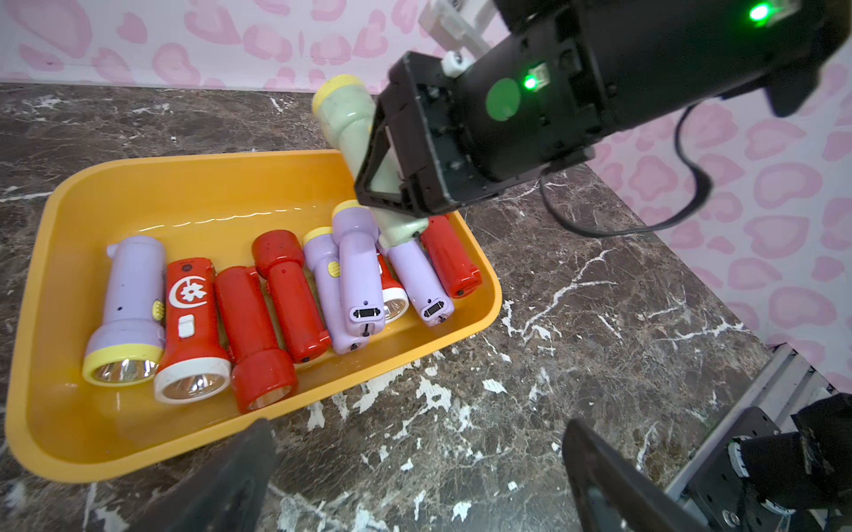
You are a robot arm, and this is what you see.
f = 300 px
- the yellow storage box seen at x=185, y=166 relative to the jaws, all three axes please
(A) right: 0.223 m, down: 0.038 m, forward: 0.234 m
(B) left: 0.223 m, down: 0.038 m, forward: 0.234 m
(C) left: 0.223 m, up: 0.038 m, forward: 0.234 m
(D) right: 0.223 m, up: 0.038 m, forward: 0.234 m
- (C)
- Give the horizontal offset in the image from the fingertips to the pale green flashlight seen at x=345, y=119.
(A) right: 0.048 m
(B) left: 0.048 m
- (B)
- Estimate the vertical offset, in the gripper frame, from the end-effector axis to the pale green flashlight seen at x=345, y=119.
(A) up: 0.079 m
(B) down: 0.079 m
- (A)
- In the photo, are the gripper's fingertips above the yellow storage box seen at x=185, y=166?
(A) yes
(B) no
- (B)
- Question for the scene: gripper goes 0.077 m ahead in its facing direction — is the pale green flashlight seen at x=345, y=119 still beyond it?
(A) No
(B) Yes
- (B)
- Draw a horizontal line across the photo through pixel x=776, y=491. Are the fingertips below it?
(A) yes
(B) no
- (B)
